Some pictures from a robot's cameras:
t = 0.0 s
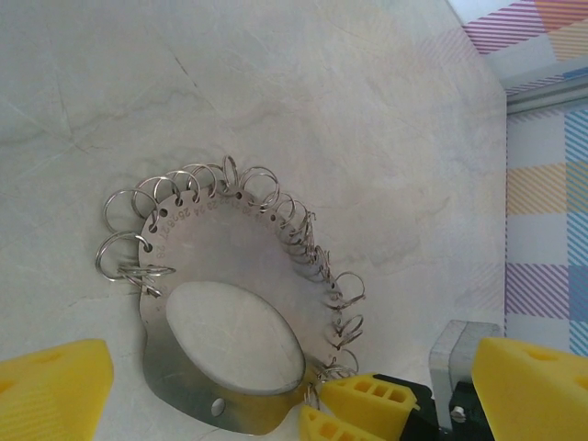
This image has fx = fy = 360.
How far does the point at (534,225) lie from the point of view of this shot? That's 62.6 centimetres.
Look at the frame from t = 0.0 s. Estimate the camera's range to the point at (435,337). Maybe 38.5 centimetres.
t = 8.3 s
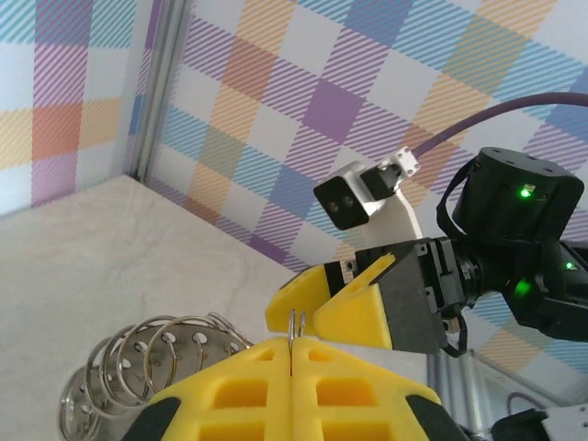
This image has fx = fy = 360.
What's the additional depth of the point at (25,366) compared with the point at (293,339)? Estimated 29.9 centimetres.
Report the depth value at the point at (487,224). Approximately 26.0 centimetres.
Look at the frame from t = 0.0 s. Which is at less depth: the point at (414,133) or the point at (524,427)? It's the point at (524,427).
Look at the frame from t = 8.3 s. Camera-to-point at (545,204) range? About 24.7 centimetres.
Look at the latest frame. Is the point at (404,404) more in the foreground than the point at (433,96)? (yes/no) yes
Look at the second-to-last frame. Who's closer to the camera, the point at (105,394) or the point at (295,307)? The point at (105,394) sits closer.
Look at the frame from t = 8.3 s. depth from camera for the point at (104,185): It's roughly 70.4 centimetres from the lens.
